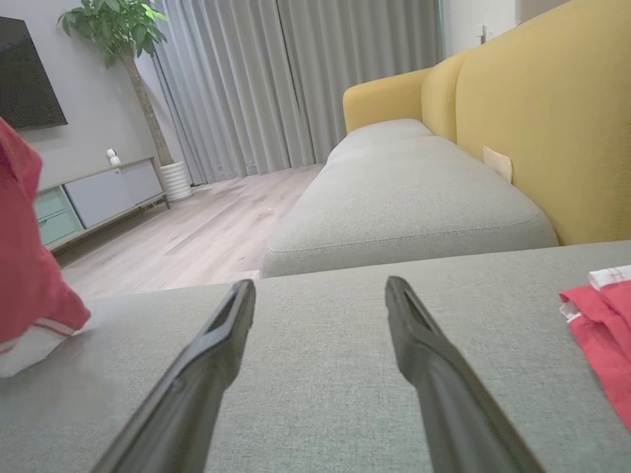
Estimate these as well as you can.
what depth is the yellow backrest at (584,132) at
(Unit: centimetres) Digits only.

49.1

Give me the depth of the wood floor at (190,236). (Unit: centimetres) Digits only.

210.3

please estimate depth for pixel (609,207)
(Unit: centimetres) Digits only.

46.6

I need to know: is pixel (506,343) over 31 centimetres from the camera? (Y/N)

N.

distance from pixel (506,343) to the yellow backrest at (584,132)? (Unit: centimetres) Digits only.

43.7

